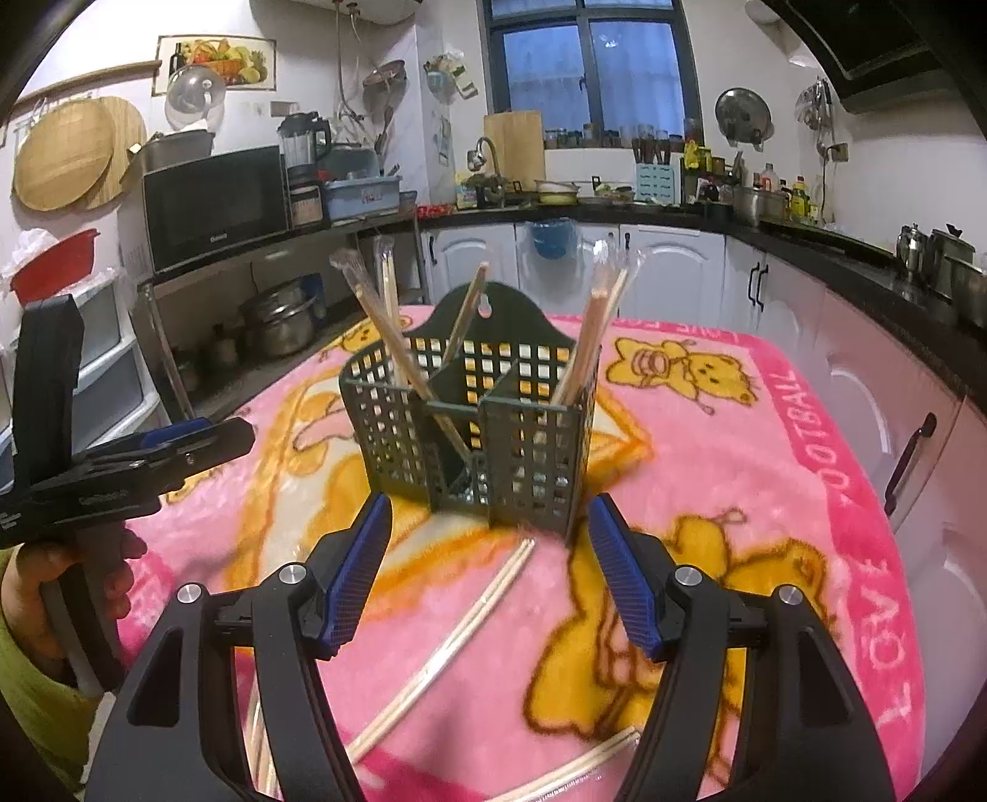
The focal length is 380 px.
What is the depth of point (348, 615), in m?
0.076
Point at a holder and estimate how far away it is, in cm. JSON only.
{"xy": [529, 446], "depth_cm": 22.9}
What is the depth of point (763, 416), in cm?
35.3
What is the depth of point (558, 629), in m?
0.197
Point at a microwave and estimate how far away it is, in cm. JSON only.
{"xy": [248, 207], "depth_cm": 72.4}
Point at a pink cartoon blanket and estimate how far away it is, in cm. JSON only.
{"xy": [491, 675], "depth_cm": 17.4}
